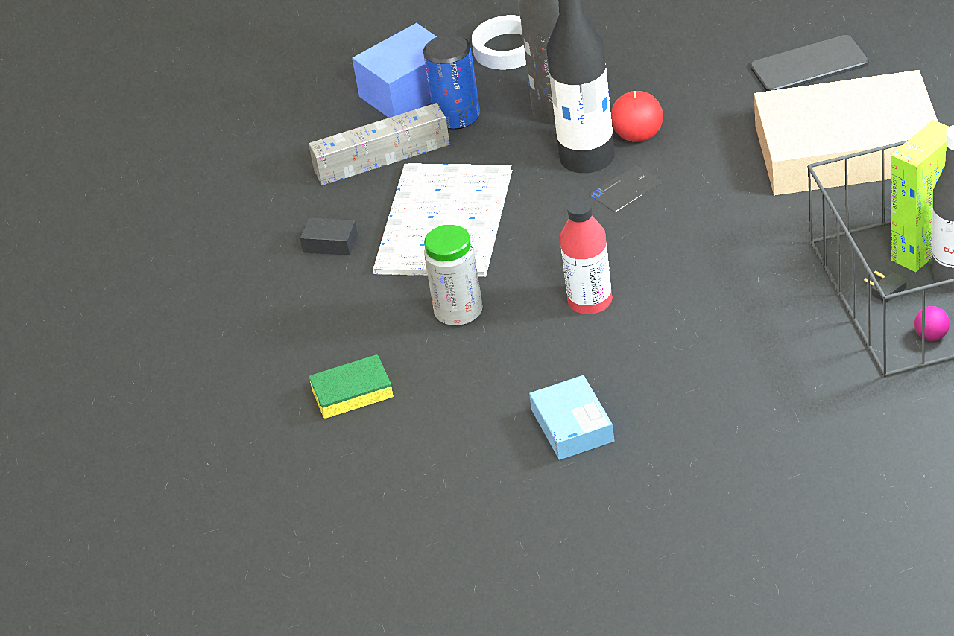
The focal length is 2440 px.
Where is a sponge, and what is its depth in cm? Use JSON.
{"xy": [351, 386], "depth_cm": 302.7}
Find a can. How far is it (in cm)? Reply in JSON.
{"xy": [452, 80], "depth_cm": 336.8}
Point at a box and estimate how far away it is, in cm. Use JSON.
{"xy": [915, 194], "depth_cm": 301.2}
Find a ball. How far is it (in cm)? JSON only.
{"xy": [932, 323], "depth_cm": 297.2}
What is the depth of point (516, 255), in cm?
321.2
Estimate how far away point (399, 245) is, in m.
3.242
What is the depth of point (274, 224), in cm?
332.0
